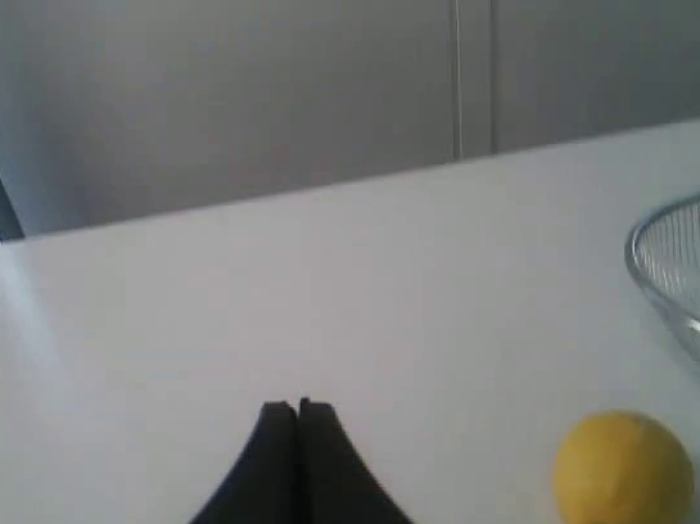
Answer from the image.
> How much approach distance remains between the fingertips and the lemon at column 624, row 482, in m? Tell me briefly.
The approach-axis offset between the TCP and the lemon at column 624, row 482 is 0.115 m.
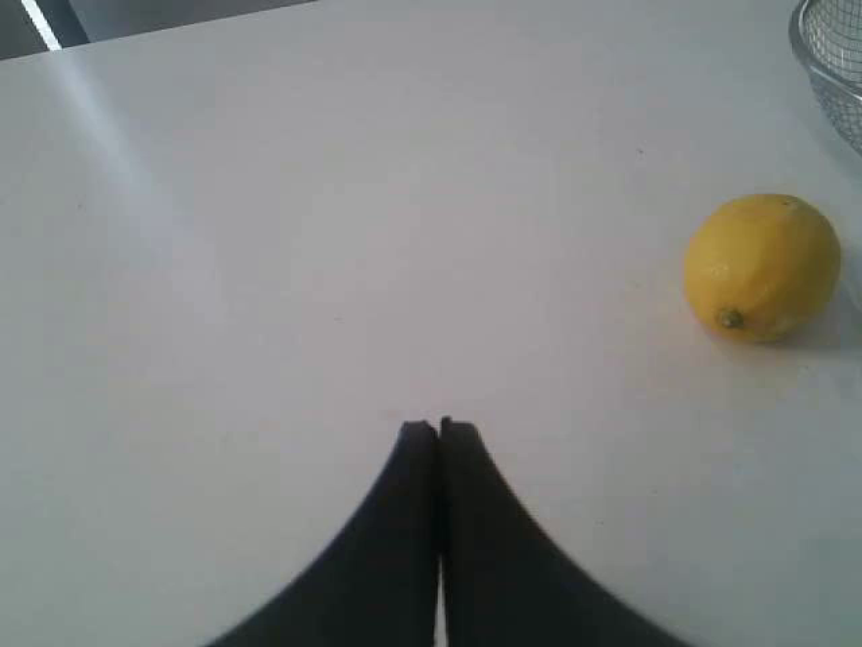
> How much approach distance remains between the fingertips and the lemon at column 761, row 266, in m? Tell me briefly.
The approach-axis offset between the TCP and the lemon at column 761, row 266 is 0.133 m.
